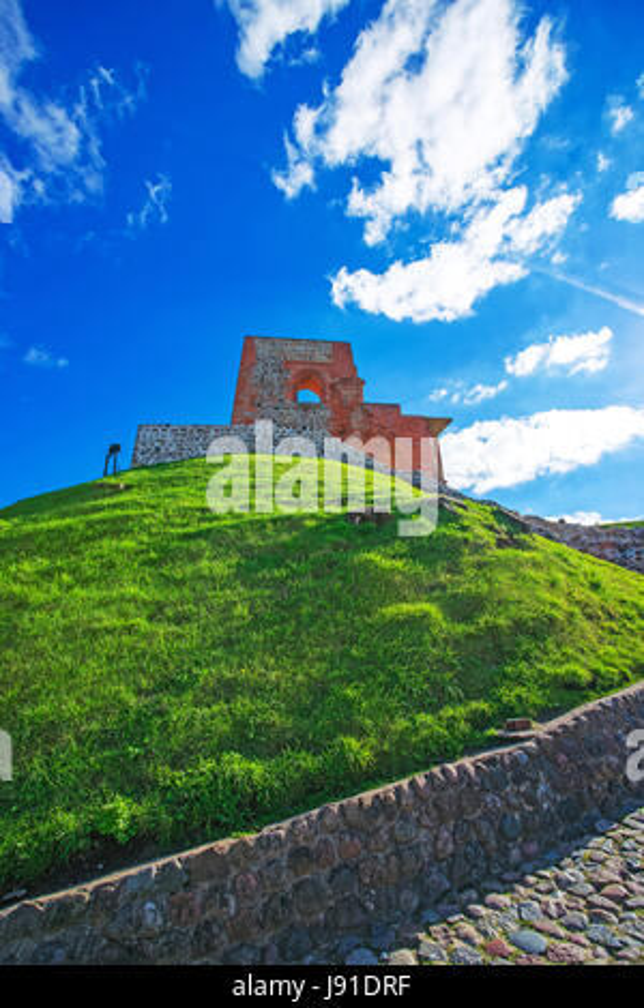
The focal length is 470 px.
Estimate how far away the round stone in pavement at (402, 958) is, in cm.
379.3
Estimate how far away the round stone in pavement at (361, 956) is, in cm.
382.7
